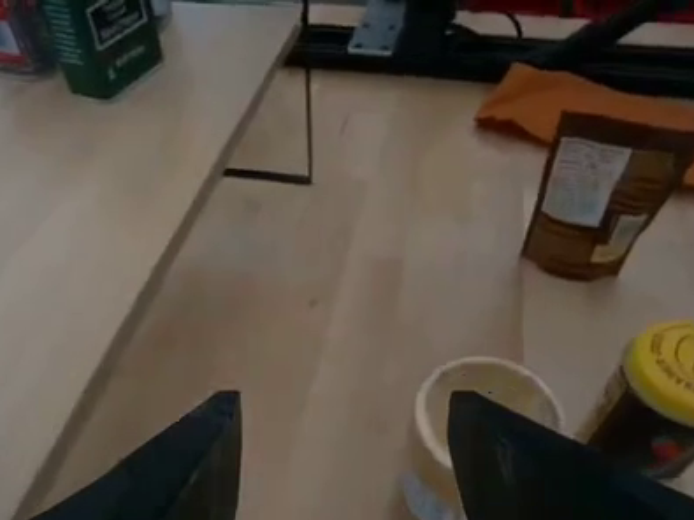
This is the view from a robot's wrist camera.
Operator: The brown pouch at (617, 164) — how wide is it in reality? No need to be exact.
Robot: ~7 cm.
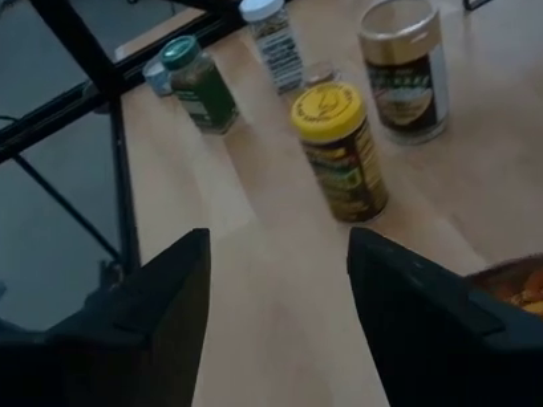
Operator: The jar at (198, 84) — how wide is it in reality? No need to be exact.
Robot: ~5 cm.
